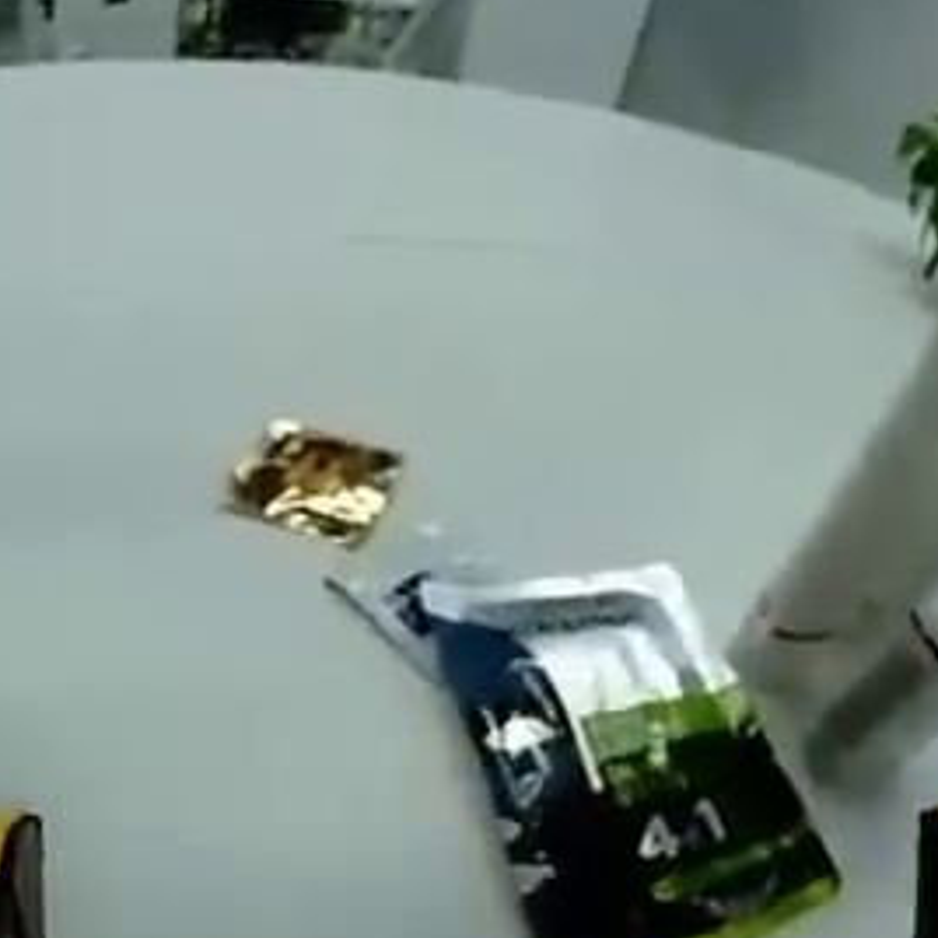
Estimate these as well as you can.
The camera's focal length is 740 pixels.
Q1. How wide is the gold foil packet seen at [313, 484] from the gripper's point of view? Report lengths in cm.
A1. approx. 6.6 centimeters

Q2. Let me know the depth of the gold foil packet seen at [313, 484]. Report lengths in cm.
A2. approx. 31.3 centimeters

